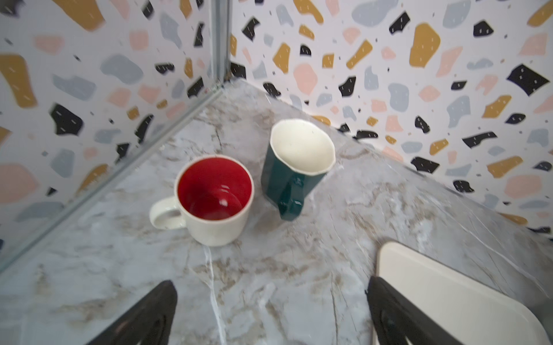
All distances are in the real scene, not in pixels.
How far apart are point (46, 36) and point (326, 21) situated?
37.3 cm

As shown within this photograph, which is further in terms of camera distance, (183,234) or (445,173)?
(445,173)

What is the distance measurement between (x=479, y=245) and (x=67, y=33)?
0.68 metres

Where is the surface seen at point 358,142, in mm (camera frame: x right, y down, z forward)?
(197, -80, 446)

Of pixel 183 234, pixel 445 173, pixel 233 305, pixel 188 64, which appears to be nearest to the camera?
pixel 233 305

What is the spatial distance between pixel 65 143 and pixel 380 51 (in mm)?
494

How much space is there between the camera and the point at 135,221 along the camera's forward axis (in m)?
0.25

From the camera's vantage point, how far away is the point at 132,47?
0.28 metres

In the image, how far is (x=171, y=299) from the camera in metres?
0.09

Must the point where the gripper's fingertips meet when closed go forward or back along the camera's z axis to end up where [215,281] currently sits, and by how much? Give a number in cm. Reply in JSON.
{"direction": "forward", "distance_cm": 14.1}

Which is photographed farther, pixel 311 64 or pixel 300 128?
pixel 311 64

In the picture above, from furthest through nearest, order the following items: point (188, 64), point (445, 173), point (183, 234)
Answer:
point (445, 173), point (188, 64), point (183, 234)

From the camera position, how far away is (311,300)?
0.816 ft

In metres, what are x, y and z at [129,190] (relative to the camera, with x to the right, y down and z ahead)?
(-0.200, 0.014, 0.269)

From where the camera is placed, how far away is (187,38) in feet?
1.17

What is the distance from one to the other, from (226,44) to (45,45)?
296 millimetres

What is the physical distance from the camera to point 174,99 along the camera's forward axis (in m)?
0.40

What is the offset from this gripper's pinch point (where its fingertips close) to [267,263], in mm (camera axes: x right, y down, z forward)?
(-8, 55, 165)

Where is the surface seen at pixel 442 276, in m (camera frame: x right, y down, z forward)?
(0.268, 0.143, 0.307)

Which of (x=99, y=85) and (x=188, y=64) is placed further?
(x=188, y=64)

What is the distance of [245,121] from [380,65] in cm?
26.6

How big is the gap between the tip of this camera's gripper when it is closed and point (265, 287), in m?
0.17

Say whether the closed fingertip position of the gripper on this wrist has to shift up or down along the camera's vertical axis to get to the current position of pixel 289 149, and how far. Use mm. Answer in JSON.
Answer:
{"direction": "up", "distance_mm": 92}

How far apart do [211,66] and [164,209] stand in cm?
37.2

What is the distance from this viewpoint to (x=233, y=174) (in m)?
0.25

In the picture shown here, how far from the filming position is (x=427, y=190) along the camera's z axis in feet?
1.33

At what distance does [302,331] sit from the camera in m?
0.23
